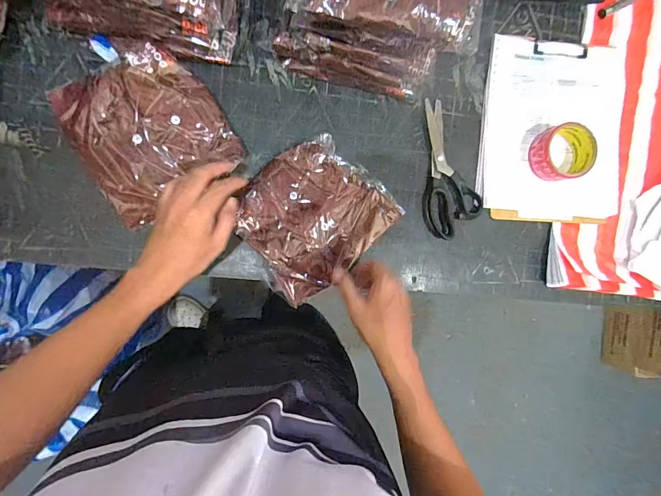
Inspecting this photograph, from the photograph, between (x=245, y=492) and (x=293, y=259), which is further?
(x=293, y=259)

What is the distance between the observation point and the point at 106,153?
531 millimetres

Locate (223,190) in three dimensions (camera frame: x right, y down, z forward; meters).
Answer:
(-0.130, -0.071, 0.467)

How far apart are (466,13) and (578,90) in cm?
31.6

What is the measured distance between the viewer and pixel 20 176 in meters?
0.543

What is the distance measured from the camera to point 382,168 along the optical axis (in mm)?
600

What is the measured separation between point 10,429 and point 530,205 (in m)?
0.714

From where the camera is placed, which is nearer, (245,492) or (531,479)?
(245,492)

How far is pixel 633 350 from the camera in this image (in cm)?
143.1

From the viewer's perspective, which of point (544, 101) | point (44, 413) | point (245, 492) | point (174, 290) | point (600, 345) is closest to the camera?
point (245, 492)

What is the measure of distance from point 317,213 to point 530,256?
38.3cm

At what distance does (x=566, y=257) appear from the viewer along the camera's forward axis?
600mm

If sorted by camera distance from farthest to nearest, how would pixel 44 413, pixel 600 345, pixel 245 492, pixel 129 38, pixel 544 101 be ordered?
pixel 600 345
pixel 544 101
pixel 129 38
pixel 44 413
pixel 245 492

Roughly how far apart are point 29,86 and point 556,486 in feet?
7.108

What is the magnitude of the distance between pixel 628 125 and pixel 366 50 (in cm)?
48.5

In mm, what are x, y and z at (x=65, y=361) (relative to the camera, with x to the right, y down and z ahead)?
(-258, 111, 380)

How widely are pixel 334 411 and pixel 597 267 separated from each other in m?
0.517

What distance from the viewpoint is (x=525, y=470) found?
1.520 meters

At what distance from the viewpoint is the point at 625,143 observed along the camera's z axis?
624 millimetres

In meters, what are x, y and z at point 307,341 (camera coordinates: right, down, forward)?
(-0.032, 0.134, 0.541)

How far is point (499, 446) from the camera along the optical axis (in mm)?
1547

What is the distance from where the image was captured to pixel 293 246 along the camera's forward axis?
545 mm
